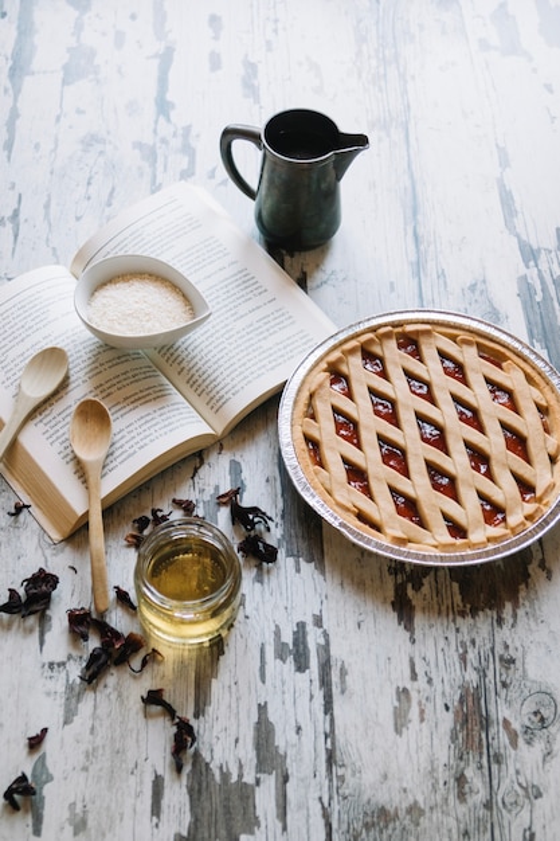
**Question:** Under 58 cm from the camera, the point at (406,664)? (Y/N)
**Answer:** N

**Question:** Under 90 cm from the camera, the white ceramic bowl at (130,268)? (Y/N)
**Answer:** N

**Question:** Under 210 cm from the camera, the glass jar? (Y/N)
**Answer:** Y

